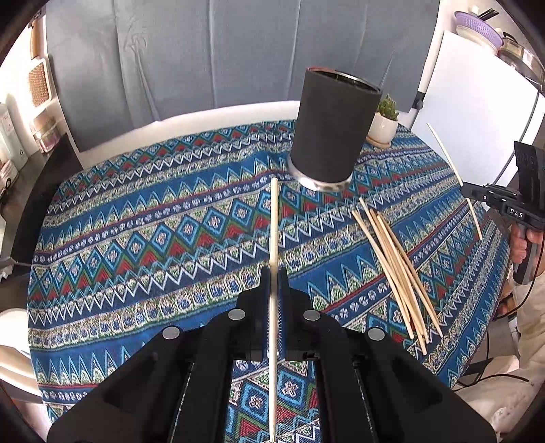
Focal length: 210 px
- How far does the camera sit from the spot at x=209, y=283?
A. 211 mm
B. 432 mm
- A
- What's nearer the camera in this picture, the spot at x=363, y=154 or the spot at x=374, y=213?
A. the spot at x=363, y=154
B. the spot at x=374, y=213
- B
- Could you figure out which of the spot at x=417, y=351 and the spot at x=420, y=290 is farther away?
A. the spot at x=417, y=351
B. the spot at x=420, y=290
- B
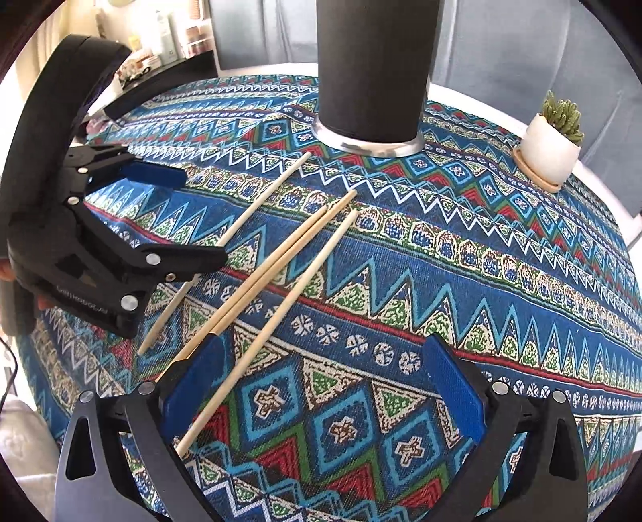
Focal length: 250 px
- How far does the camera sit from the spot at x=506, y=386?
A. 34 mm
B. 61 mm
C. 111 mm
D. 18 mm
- B
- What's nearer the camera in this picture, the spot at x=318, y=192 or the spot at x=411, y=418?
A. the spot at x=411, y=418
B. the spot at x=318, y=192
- A
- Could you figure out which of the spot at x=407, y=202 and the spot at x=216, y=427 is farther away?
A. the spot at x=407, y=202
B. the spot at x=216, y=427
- A
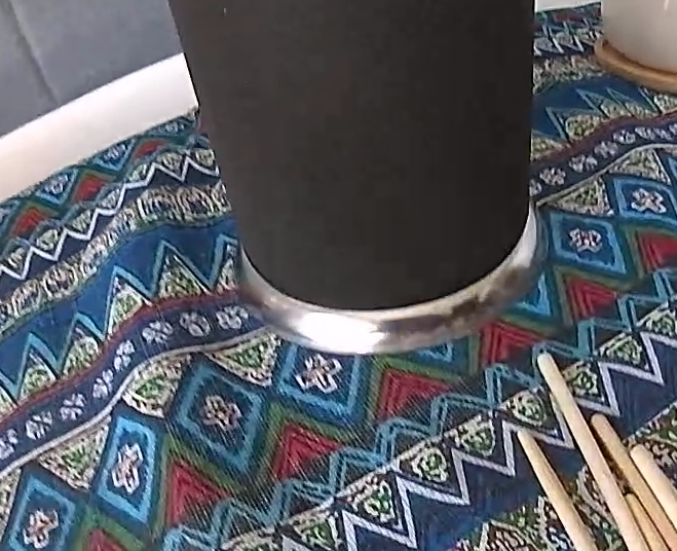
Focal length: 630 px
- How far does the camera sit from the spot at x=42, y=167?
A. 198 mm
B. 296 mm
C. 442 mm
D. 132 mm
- C
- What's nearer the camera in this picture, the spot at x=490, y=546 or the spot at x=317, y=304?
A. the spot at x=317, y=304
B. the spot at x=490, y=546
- B
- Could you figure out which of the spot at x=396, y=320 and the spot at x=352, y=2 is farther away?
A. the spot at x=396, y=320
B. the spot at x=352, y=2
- A
